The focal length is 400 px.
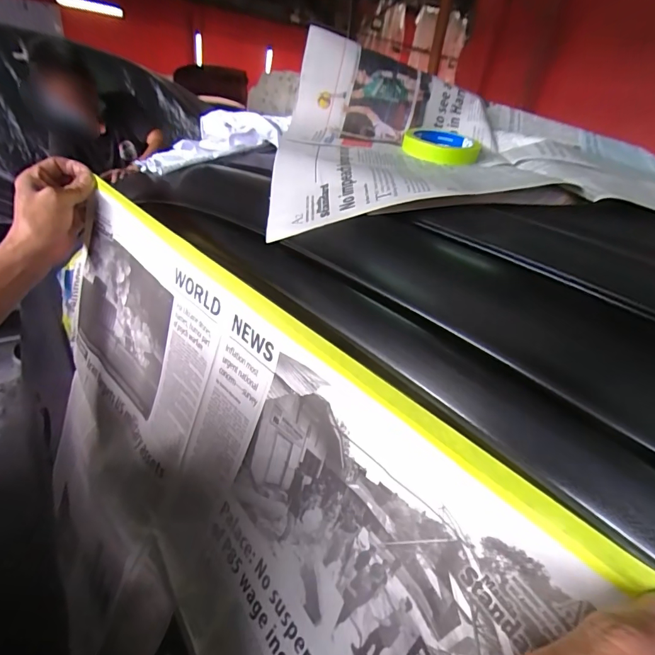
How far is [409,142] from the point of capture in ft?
1.636

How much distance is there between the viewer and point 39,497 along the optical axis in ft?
5.422

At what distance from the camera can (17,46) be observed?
1.965m

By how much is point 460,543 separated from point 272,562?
0.525 feet

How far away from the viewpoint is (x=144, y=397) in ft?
1.515

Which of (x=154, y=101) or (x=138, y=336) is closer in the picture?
(x=138, y=336)

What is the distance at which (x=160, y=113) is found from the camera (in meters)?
2.367

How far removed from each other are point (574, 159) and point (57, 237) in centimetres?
60.9

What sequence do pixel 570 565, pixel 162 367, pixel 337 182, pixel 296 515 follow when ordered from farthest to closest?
1. pixel 162 367
2. pixel 337 182
3. pixel 296 515
4. pixel 570 565

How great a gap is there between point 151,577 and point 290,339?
1.032ft

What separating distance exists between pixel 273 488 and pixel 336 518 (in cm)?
6.6

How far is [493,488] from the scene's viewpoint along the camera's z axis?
0.680ft

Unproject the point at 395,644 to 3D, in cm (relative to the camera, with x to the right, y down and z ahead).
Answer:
(4.0, 18.5, 23.2)

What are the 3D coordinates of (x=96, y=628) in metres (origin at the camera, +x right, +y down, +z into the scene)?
(-0.274, 0.356, 0.470)

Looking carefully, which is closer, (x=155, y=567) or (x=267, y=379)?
(x=267, y=379)

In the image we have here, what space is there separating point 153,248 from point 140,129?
1.506 metres

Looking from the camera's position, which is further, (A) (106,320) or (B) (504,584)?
(A) (106,320)

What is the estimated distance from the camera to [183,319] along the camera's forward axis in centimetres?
39.2

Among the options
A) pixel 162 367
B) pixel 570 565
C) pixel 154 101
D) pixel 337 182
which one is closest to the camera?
pixel 570 565

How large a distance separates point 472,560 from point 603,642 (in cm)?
7.5

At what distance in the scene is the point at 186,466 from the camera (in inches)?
15.75

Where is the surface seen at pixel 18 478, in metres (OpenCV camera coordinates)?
(-1.291, 0.630, 1.658)

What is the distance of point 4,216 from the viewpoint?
206.3 cm
